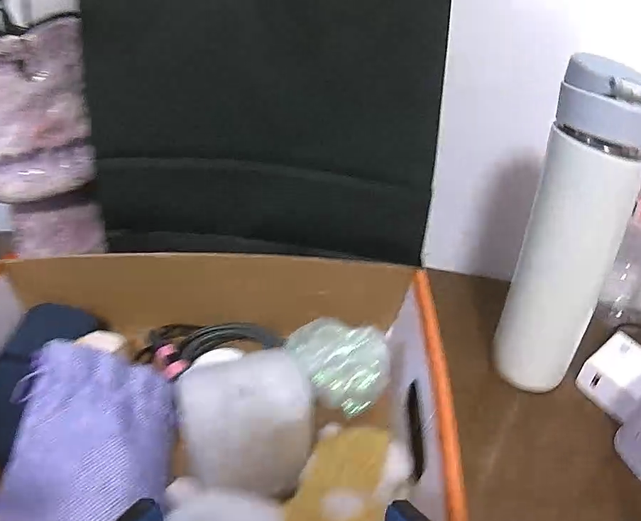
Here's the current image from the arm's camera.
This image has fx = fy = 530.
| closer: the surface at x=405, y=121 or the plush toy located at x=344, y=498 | The plush toy located at x=344, y=498. |
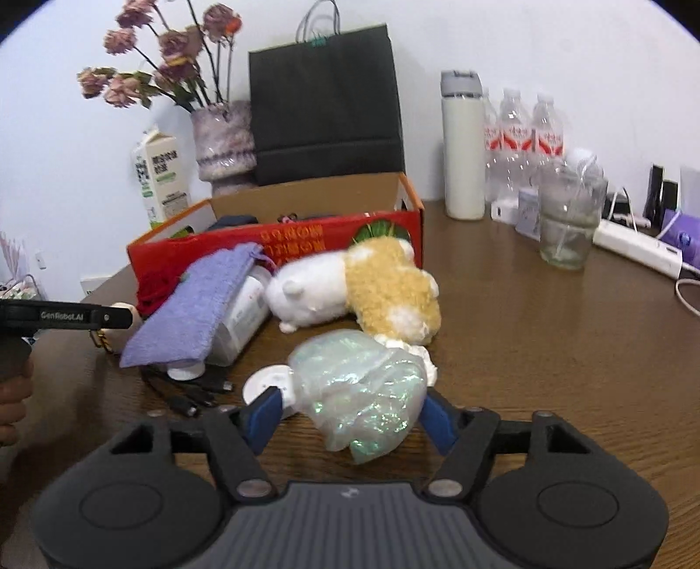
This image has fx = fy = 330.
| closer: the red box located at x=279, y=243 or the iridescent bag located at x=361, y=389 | The iridescent bag. |
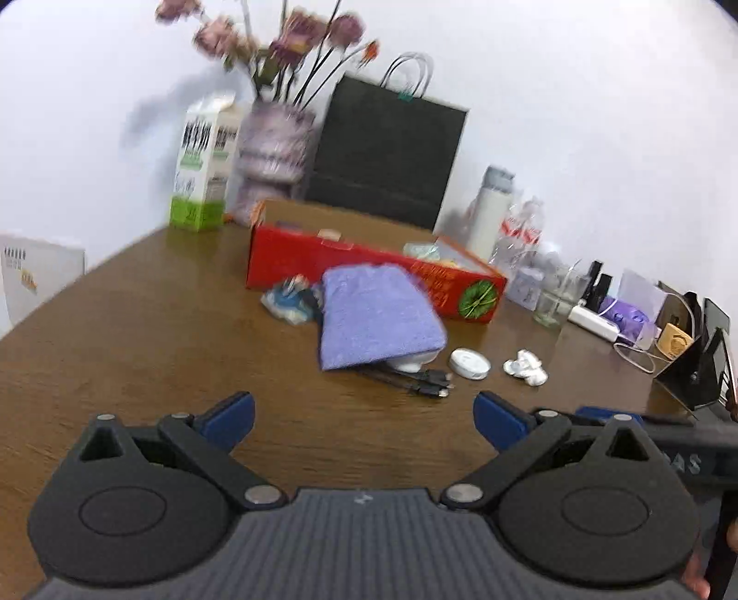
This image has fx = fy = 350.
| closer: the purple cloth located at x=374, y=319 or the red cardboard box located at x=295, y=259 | The purple cloth. |
